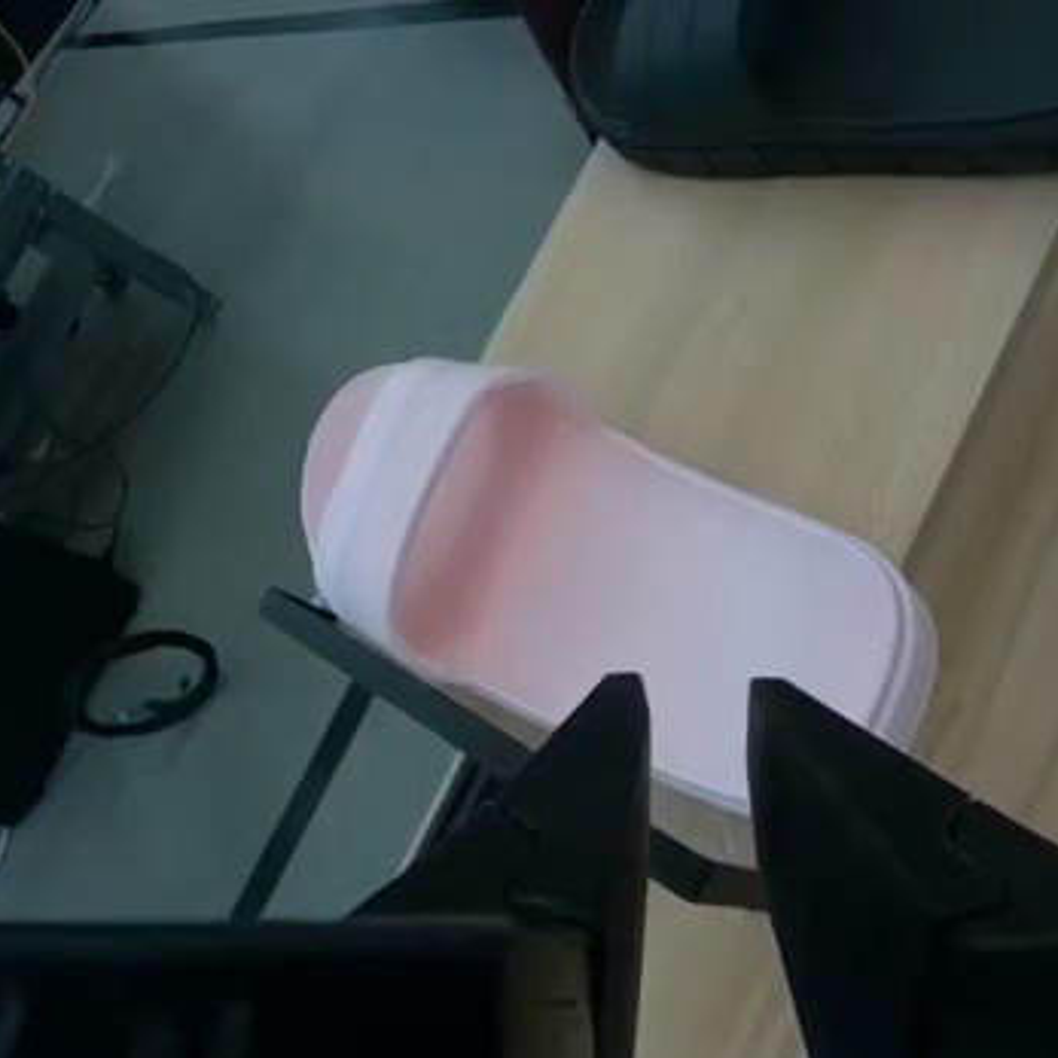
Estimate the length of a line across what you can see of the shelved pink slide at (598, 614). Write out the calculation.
Actual size ≈ 8.5 cm
Opposite edges: (540, 727), (676, 465)
Size in pixels = √((676 - 540)² + (727 - 465)²) = 295 px
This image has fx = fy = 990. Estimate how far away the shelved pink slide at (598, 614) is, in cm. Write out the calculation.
Depth = focal length · actual size / size in pixels = 990 · 8.5 / 295 = 28.5 cm
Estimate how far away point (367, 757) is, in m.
1.71
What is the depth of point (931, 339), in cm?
29.0
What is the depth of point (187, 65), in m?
3.31
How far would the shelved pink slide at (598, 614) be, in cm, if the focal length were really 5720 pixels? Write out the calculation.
Depth = focal length · actual size / size in pixels = 5720 · 8.5 / 295 = 164.8 cm
